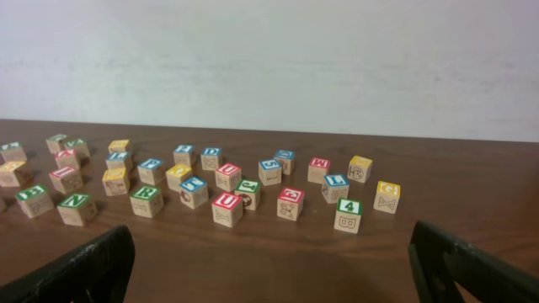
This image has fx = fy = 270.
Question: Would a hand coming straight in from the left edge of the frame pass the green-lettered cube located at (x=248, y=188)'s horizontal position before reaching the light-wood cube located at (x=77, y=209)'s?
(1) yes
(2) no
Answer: 2

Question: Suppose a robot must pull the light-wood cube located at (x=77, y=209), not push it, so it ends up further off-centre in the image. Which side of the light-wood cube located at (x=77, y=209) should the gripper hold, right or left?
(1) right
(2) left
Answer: 2

